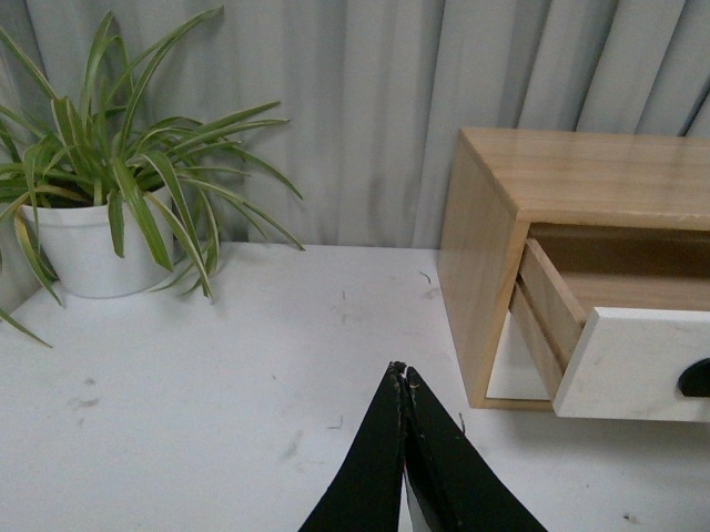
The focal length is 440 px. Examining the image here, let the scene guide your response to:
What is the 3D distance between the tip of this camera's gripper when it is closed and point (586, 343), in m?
0.18

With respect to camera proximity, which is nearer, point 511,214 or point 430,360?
point 511,214

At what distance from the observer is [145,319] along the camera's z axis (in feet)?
1.74

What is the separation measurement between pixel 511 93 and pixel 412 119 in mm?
131

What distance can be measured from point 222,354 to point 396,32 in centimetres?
43.5

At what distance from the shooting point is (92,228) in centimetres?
49.2

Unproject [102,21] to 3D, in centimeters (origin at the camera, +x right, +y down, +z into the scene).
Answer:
(-30.7, -30.6, 53.4)

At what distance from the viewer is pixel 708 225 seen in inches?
12.78

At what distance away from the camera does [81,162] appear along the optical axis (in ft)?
1.68

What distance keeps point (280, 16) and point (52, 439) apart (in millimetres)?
515

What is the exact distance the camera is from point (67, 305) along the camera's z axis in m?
0.55

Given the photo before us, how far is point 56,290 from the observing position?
0.57m

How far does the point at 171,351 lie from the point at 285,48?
0.40 meters

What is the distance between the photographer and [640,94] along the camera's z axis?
0.55m

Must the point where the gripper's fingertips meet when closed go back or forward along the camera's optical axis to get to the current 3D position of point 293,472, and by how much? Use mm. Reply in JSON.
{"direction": "forward", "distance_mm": 265}

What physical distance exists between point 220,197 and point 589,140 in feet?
1.65

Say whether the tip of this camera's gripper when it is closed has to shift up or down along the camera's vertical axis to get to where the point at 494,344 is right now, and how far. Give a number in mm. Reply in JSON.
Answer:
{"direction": "down", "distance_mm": 41}

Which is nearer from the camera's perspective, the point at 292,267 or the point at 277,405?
the point at 277,405

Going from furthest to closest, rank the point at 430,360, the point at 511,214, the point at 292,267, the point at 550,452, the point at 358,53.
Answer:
the point at 292,267
the point at 358,53
the point at 430,360
the point at 550,452
the point at 511,214

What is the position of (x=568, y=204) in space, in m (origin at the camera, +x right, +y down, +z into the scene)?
(0.160, -0.051, 0.330)

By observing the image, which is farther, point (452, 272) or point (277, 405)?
point (452, 272)

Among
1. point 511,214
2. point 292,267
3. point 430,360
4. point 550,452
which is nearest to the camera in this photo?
point 511,214

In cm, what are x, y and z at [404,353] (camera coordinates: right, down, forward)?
(5.6, 9.1, 50.2)

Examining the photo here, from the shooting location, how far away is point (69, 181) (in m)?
0.52

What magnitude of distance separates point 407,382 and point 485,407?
0.38m

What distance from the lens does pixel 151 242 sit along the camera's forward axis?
470mm

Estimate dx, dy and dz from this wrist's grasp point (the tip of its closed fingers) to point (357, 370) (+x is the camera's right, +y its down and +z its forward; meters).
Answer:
(-0.006, 0.084, 0.373)
